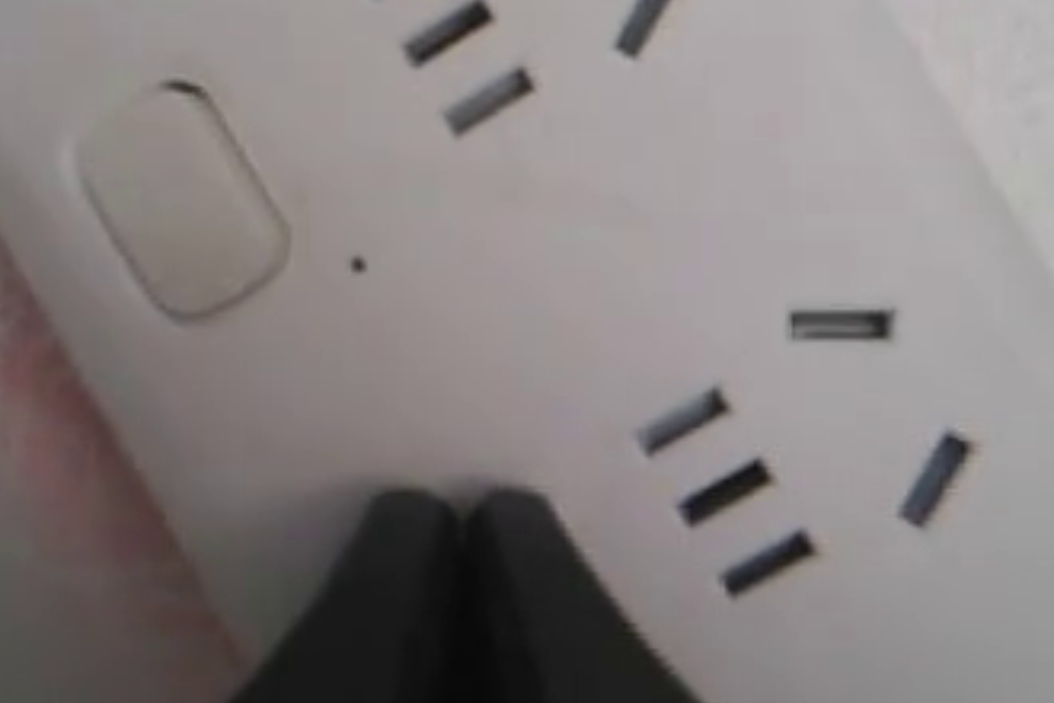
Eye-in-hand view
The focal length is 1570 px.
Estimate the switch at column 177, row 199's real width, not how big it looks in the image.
1.2 centimetres
